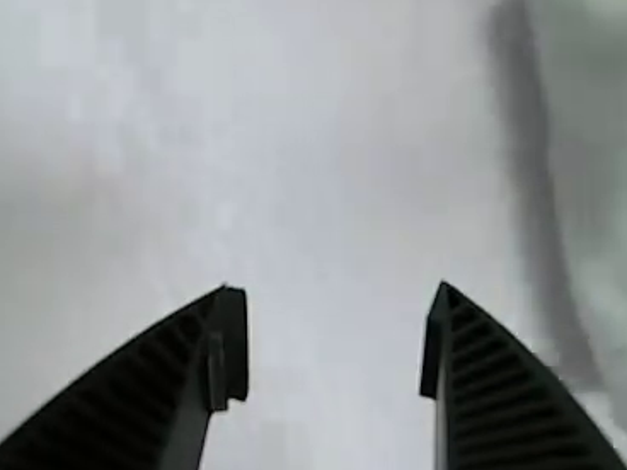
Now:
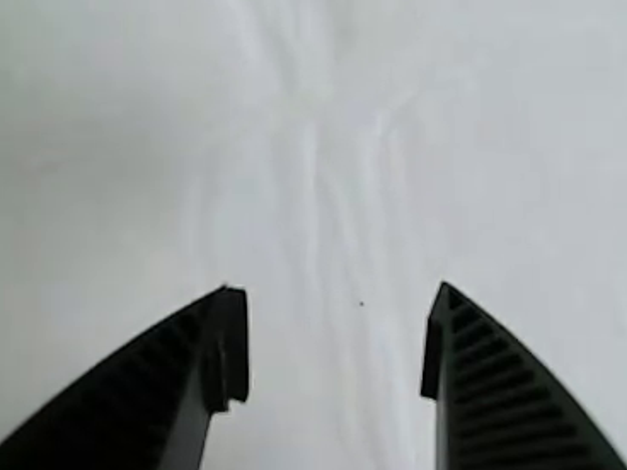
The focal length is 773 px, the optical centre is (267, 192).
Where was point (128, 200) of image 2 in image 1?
[56, 288]
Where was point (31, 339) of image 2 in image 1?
[0, 420]
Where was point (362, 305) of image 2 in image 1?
[263, 342]
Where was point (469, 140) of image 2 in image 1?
[318, 190]
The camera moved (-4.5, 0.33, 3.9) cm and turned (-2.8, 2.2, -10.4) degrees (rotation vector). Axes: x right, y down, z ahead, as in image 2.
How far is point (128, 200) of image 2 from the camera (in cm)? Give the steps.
Match in image 1: (56, 288)
Lens distortion: small
Corrected for the turn = (56, 288) rotated by (2.8, -2.2, 10.4) degrees = (14, 208)
Shift in x = 14 - 128 = -114 px
Pixels from centre = 14 - 267 = -253 px
Depth = (focal length * move right - pixels from centre * move ahead) / shift = (773 * (-4.5) - (-253) * 3.9) / (-114) = (-3478.5 - (-986.7)) / (-114) = -2491.8 / (-114) = 21.9 cm
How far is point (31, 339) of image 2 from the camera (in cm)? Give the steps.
Match in image 1: (0, 420)
Lens distortion: small
Corrected for the turn = (0, 420) rotated by (2.8, -2.2, 10.4) degrees = (-64, 328)
Shift in x = -64 - 31 = -95 px
Pixels from centre = -64 - 267 = -331 px
Depth = (focal length * move right - pixels from centre * move ahead) / shift = (773 * (-4.5) - (-331) * 3.9) / (-95) = (-3478.5 - (-1290.9)) / (-95) = -2187.6 / (-95) = 23.0 cm
